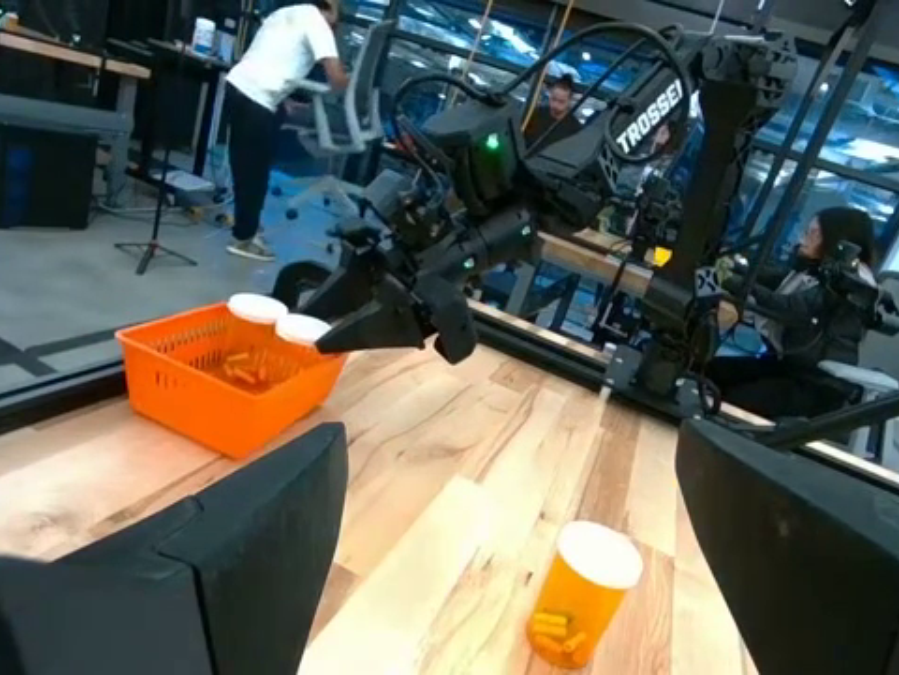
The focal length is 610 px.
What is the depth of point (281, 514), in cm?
7.8
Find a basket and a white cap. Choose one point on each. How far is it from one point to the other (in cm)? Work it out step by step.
Basket: pixel (231, 419), depth ≈ 38.2 cm
White cap: pixel (257, 308), depth ≈ 47.3 cm
Gap in the image plane ≈ 7.6 cm
Depth gap = 47.3 - 38.2 = 9.1 cm
Distance = sqrt(gap in the image plane^2 + depth gap^2) = sqrt(7.6^2 + 9.1^2) = 11.9 cm
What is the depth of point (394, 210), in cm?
44.7
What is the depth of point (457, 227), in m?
0.475
